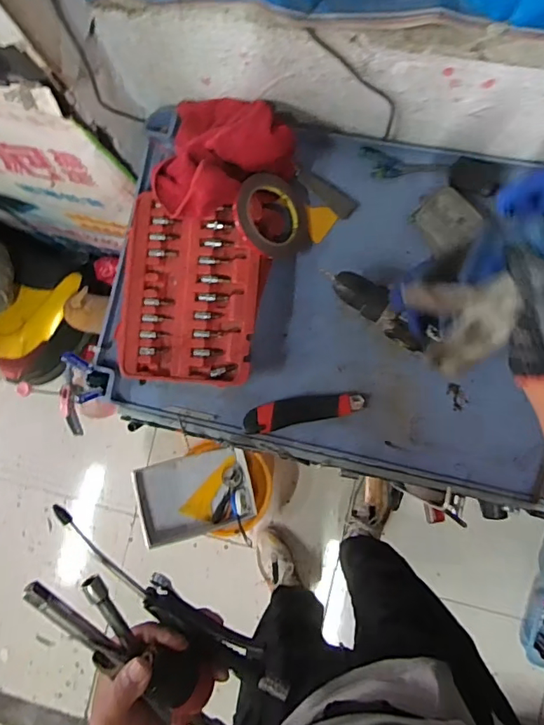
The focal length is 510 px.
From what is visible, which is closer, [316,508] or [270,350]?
[270,350]

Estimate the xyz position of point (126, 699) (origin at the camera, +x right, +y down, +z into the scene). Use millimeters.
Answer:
(-116, 269, 406)

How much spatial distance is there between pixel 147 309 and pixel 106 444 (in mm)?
1017

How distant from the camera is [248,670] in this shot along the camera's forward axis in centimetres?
43.2

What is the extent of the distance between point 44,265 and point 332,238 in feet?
3.287

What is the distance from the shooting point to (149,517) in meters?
1.403

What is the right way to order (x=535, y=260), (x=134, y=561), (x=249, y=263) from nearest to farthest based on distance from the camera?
(x=535, y=260) → (x=249, y=263) → (x=134, y=561)

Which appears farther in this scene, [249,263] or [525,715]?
[525,715]

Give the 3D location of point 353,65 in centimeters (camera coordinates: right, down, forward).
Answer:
(8.9, -32.7, 56.1)

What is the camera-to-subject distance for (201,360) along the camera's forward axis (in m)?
0.670

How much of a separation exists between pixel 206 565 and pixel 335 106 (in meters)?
1.373

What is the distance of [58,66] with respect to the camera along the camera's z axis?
539mm

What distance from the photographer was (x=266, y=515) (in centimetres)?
156.1

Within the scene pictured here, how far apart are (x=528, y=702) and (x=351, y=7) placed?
1.740 metres

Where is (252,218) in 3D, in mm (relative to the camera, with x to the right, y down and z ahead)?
(-25, -190, 669)

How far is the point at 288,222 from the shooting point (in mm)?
704

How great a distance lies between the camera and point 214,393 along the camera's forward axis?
2.348ft

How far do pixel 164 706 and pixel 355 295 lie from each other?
1.569ft

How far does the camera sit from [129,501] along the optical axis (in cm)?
160.3

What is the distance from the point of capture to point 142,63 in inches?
25.23

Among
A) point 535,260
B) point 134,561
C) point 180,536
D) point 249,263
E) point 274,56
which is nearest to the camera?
point 535,260

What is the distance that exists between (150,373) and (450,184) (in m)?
0.478

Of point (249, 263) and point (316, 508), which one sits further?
point (316, 508)
